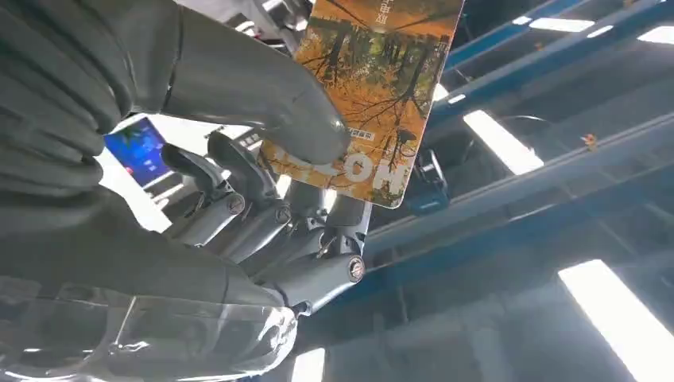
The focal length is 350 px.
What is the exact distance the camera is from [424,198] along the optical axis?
96.28 inches

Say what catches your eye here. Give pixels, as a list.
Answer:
- orange autumn-forest card [370, 95]

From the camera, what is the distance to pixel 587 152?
2.464 meters

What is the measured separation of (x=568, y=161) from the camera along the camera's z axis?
2491 mm

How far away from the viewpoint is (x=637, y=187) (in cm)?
218.3

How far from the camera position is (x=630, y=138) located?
7.878 ft

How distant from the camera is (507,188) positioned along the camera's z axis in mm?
2576
